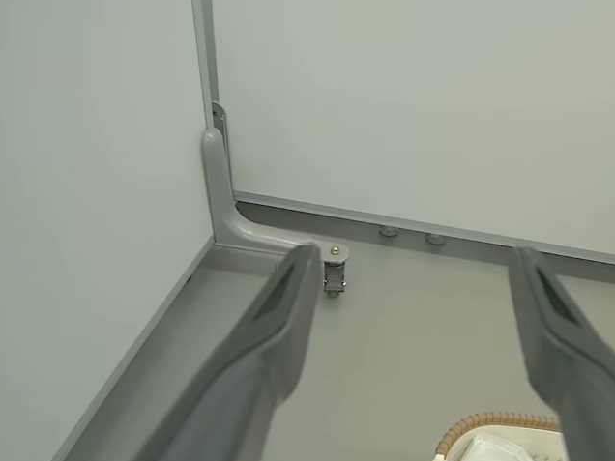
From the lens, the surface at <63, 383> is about 19 in away.
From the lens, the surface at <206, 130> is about 27 in away.
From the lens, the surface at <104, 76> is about 18 in away.
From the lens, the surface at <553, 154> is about 27 in away.
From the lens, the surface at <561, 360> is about 3 in away.
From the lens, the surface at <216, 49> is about 29 in away.
